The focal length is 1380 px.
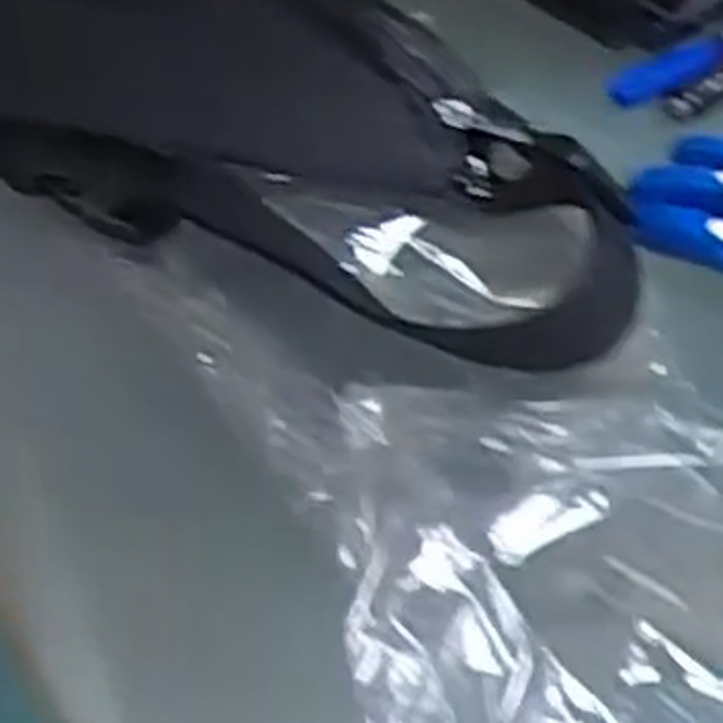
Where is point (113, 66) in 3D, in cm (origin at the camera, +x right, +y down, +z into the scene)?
(-8.4, -10.0, 46.1)

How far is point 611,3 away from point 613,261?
18.7 centimetres

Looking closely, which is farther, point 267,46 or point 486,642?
point 267,46

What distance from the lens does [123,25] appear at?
0.461m

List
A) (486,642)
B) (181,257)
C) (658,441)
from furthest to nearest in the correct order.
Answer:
(181,257) > (658,441) > (486,642)

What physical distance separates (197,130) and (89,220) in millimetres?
47

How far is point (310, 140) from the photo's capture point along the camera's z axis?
1.507 feet

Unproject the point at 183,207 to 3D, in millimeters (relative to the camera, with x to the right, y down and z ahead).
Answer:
(-56, -48, 430)

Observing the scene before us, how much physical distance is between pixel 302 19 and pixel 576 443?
177mm

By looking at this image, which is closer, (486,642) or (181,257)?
(486,642)

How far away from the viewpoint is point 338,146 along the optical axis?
1.511 ft

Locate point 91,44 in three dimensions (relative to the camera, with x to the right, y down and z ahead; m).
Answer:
(-0.092, -0.109, 0.463)

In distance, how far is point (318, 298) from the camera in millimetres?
412

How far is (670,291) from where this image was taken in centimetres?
44.6

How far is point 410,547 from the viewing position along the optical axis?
0.330 metres

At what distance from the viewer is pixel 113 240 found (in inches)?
17.63

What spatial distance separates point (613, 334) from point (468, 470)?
2.50 inches

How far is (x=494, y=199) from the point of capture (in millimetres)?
466

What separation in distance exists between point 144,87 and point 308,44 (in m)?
0.058

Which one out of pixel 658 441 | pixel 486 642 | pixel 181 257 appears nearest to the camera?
pixel 486 642

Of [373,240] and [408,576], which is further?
[373,240]

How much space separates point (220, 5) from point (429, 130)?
84 millimetres

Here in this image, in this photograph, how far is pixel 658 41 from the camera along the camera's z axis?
1.736 ft
